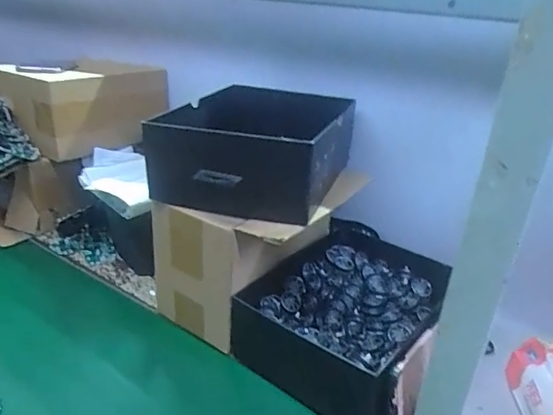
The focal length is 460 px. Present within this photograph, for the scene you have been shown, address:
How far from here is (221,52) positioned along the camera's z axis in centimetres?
86.5

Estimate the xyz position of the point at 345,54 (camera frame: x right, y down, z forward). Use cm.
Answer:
(11.5, -25.6, 77.1)

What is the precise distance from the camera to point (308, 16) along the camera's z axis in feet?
2.27

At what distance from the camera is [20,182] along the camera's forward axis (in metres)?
0.70

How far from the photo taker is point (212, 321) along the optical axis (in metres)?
0.54

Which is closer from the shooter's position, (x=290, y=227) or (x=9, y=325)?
(x=290, y=227)

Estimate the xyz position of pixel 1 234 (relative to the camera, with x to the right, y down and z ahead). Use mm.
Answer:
(-441, 43, 740)

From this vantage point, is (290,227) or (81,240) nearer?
(290,227)

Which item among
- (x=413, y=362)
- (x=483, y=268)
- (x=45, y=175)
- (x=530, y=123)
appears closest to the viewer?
(x=530, y=123)

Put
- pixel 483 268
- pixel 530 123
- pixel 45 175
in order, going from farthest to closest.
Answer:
pixel 45 175
pixel 483 268
pixel 530 123

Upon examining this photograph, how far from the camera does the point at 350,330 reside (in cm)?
54.2

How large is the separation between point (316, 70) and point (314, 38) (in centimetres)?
9.8

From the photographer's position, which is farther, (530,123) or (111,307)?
(111,307)

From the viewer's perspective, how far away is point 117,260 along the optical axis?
70.2cm

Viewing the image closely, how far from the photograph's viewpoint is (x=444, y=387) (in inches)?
15.28

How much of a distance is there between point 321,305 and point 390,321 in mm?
84

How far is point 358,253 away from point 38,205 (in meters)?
0.50

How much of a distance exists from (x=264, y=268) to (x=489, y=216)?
0.28 metres

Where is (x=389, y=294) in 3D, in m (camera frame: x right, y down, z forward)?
(0.144, 0.110, 0.586)

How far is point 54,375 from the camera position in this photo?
497mm

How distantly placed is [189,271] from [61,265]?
0.26 metres

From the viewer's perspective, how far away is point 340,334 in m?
0.54

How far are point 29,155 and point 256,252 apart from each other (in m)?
0.40
